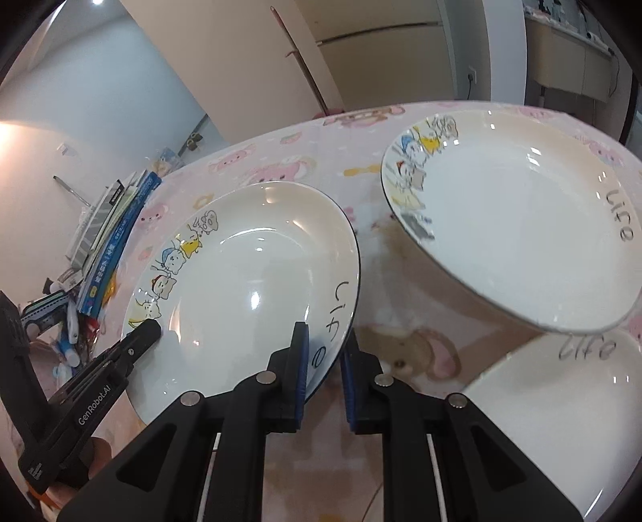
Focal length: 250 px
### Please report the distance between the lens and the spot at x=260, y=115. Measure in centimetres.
132.7 centimetres

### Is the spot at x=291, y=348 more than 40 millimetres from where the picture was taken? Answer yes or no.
yes

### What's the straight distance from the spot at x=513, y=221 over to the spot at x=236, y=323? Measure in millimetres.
213 millimetres

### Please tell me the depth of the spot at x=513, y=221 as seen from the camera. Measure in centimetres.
13.3 centimetres

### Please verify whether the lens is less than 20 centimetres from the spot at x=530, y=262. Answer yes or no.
yes

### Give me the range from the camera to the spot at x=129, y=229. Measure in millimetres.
337 millimetres

